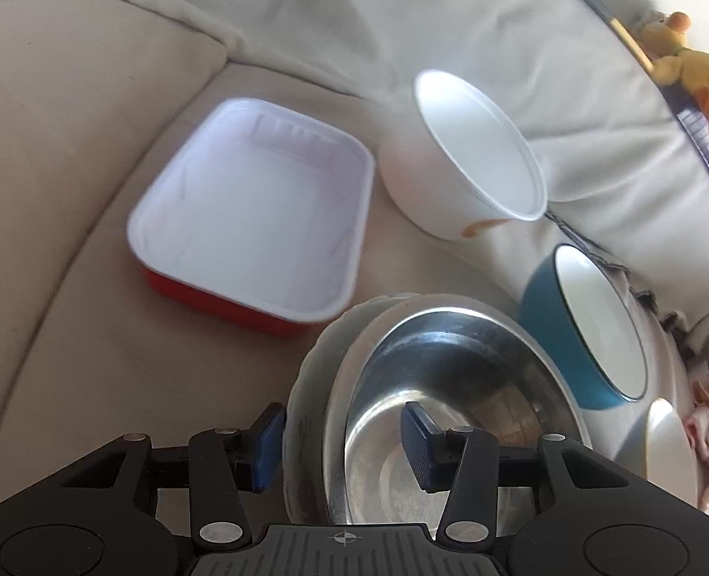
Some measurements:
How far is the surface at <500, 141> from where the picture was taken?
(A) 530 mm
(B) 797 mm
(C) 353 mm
C
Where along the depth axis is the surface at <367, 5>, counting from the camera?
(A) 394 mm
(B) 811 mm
A
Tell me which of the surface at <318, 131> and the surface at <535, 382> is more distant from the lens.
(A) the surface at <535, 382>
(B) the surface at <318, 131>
B
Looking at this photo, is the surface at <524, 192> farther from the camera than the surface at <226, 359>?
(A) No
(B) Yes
B
